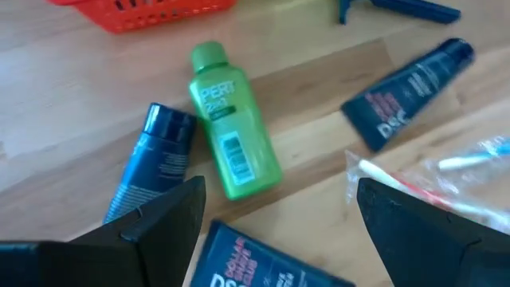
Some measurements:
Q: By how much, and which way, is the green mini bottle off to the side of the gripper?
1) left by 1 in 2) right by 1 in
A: 1
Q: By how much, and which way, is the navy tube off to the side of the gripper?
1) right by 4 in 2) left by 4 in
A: 1
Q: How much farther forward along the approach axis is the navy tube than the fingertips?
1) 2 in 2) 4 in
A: 2
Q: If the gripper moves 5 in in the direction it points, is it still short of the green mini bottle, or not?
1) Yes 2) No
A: 2
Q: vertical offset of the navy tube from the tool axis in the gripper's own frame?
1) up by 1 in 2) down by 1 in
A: 1
